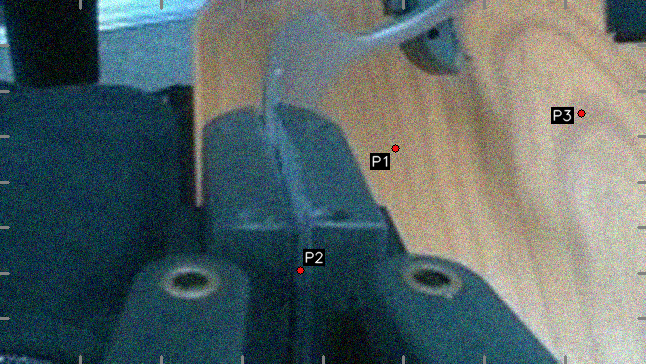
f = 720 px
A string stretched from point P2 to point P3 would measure 22.3 cm.
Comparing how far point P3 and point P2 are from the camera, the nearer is point P2.
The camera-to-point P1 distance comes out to 27.6 cm.
